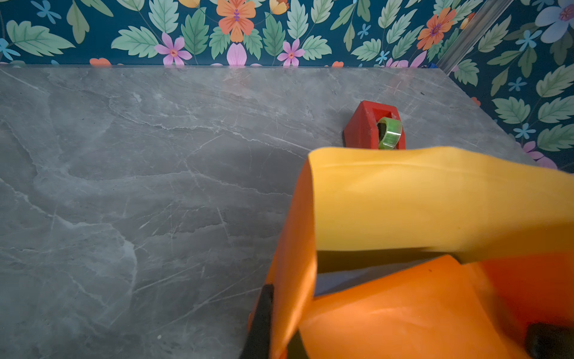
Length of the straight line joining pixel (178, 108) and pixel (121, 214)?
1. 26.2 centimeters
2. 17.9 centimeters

2

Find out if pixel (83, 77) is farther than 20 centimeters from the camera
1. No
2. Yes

2

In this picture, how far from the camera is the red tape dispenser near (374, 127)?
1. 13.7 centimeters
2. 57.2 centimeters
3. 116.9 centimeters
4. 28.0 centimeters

4

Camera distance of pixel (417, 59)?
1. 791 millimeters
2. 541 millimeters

2

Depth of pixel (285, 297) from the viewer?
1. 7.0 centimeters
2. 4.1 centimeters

1

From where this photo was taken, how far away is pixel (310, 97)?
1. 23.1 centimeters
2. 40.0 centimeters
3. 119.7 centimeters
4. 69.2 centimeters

2

